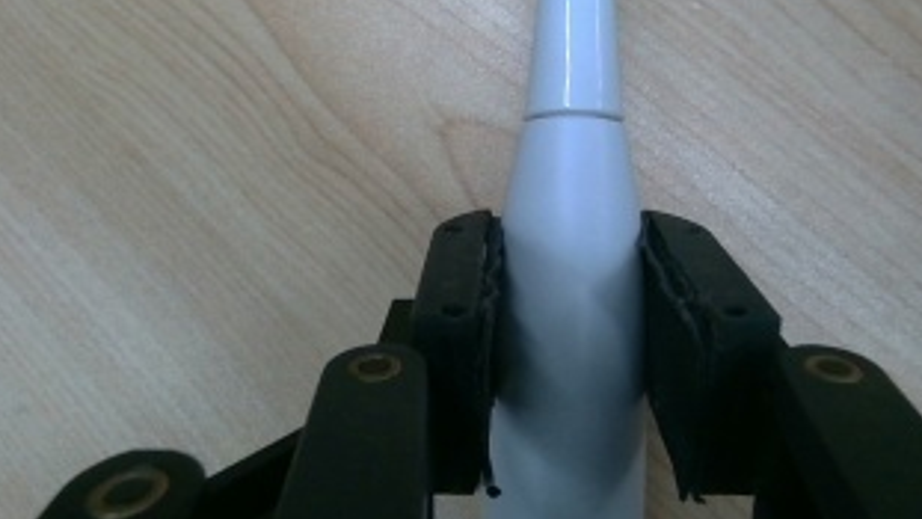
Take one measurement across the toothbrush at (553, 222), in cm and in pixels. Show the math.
Physical span ≈ 1.9 cm
Edges: (503, 221), (639, 225)
Apparent span = sqrt((639 - 503)^2 + (225 - 221)^2) = 136 px
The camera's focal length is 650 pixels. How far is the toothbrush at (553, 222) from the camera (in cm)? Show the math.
Distance = focal length * physical span / apparent span = 650 * 1.9 / 136 = 9.1 cm
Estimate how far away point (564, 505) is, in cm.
8.1
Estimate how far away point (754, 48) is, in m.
0.112
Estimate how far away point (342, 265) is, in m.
0.118
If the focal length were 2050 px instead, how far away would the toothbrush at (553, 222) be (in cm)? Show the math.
Distance = focal length * physical span / apparent span = 2050 * 1.9 / 136 = 28.6 cm
